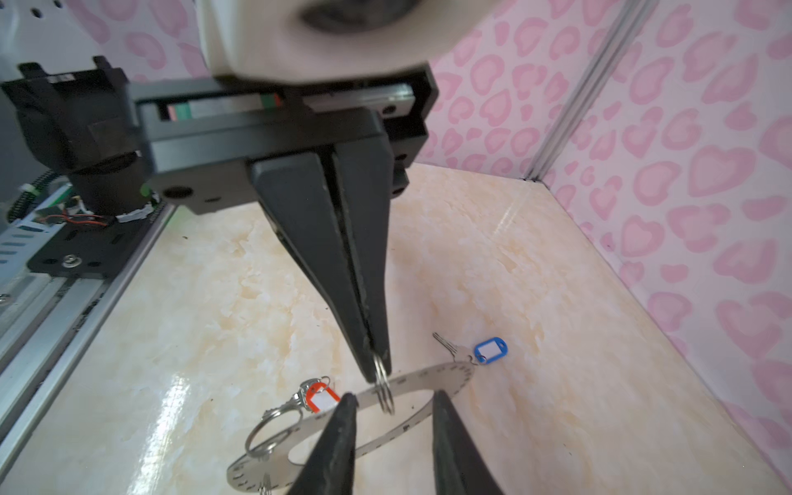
- If the gripper drifted off the orange-red tag at pixel 323,399 and ended up over the blue-tagged key at pixel 493,347, which way did it drift, left or right?
= right
- Turn the photo upside down with a half-turn. Is the orange-red tag at pixel 323,399 then to the left or right of the blue-tagged key at pixel 493,347?
= right
